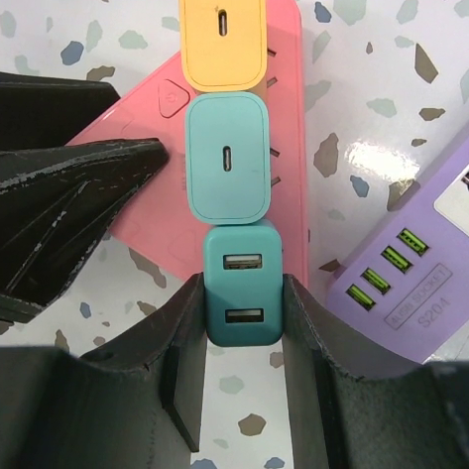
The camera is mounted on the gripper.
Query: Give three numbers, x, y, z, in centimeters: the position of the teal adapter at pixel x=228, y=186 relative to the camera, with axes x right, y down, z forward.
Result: -0.7, -1.6, 12.7
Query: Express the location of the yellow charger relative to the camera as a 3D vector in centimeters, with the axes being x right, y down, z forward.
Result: -0.8, -6.7, 12.2
